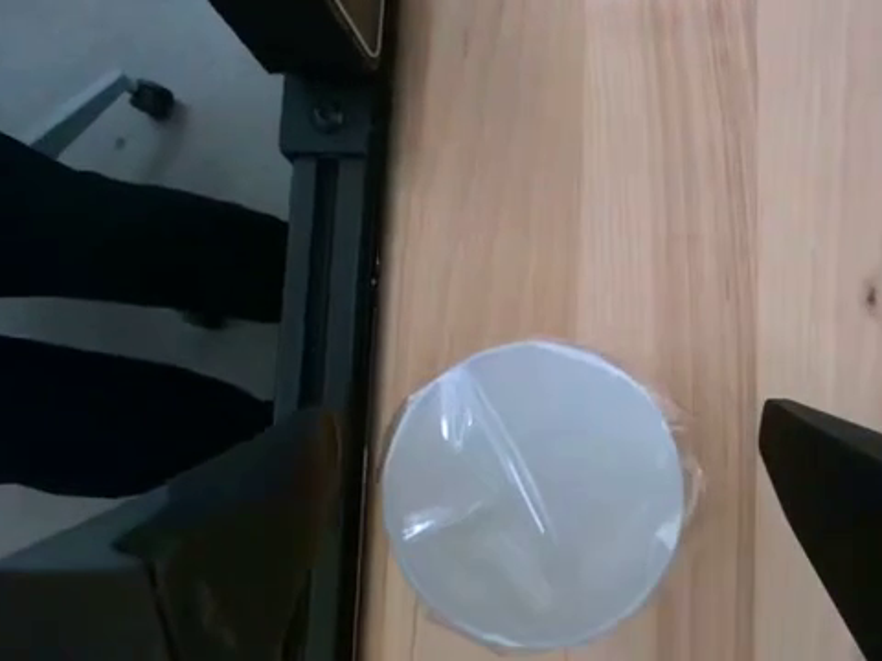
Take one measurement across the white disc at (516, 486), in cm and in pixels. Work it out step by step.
True size ≈ 4.3 cm
Endpoints: (394, 419), (667, 570)
Apparent size = √((667 - 394)² + (570 - 419)²) = 312 px
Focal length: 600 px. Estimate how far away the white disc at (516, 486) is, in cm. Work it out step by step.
Distance from the camera = focal length · true size / apparent size = 600 · 4.3 / 312 = 8.3 cm
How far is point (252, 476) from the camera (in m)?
0.079
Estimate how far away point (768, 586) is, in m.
0.144
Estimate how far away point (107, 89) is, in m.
0.775
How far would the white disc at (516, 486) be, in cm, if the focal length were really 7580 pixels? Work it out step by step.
Distance from the camera = focal length · true size / apparent size = 7580 · 4.3 / 312 = 104.5 cm
